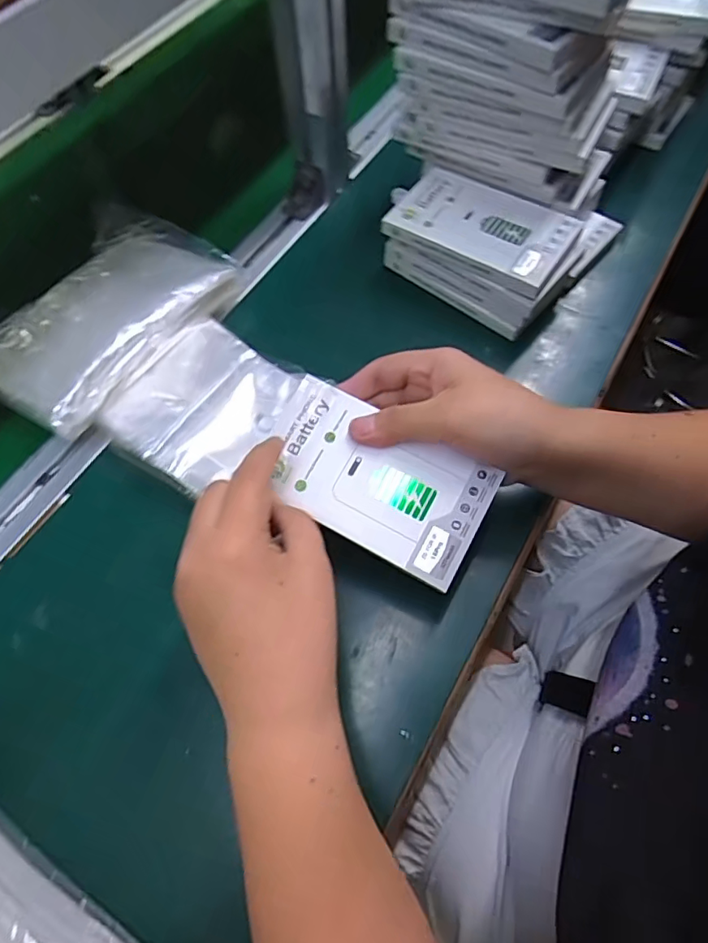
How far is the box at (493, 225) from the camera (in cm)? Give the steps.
Edges: (406, 194), (559, 261)
Physical size ≈ 13.1 cm
Size in pixels = √((559 − 406)² + (261 − 194)²) = 167 px
Focal length ≈ 530 px
Distance = focal length × physical size ÷ size in pixels = 530 × 13.1 ÷ 167 = 41.6 cm
